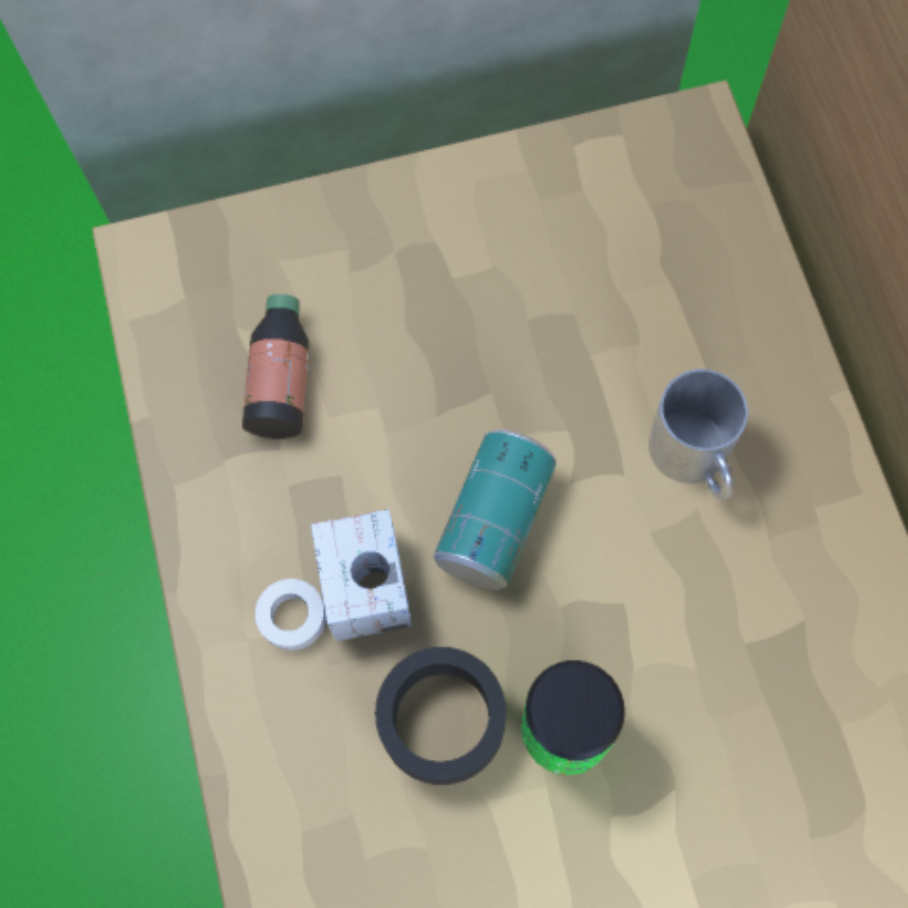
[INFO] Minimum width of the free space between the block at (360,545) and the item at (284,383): 3.9 inches
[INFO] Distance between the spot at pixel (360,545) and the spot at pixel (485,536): 4.0 inches
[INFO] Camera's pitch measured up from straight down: 20°
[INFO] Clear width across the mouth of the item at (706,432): 2.6 inches
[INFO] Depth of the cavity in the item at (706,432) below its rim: 3.4 inches
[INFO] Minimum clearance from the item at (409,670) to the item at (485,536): 2.4 inches
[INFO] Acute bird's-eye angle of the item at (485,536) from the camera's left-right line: 68°
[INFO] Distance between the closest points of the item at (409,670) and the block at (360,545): 1.2 inches
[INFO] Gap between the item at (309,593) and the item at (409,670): 2.9 inches
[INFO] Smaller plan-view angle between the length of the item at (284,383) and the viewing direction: 5°
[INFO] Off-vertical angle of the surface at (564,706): 90°
